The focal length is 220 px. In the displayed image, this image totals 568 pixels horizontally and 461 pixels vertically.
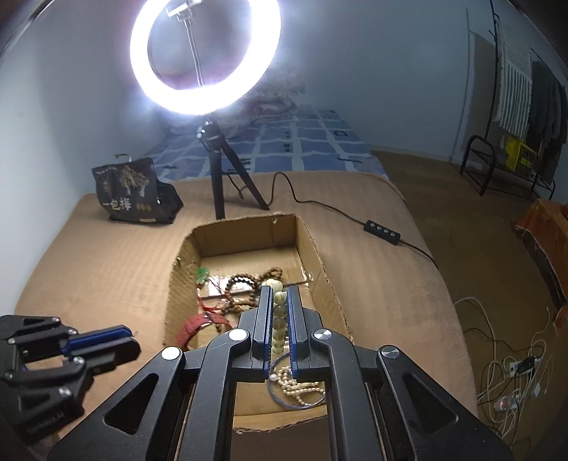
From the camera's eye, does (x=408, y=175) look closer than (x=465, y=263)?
No

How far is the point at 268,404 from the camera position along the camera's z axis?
0.177 m

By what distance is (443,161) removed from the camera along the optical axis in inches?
55.92

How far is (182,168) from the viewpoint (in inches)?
25.22

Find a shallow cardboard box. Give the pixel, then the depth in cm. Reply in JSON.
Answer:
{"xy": [316, 255], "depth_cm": 25.7}

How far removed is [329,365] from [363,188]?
479 mm

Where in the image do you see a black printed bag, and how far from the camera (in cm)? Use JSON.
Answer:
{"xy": [135, 191], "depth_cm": 38.5}

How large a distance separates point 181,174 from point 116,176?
249mm

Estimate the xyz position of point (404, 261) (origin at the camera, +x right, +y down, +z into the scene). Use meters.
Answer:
(0.204, 0.041, 0.313)

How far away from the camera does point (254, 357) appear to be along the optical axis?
70 millimetres

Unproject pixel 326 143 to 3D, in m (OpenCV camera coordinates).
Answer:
(0.175, -0.347, 0.754)

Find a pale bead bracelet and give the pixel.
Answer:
(278, 312)

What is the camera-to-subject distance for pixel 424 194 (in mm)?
1066

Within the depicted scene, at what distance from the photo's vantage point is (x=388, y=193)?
1.535 ft

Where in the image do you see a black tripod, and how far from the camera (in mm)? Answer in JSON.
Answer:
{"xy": [217, 177], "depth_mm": 340}

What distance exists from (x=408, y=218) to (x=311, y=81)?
1.281 metres

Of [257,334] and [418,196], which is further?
[418,196]

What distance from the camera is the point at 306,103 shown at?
4.289ft

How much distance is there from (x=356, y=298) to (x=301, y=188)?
28.8cm

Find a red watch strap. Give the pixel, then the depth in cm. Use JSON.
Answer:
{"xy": [198, 324], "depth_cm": 19.3}

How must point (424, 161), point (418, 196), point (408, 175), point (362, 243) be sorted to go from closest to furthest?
point (362, 243), point (418, 196), point (408, 175), point (424, 161)

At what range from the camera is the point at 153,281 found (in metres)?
0.308

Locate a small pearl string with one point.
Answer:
[294,384]
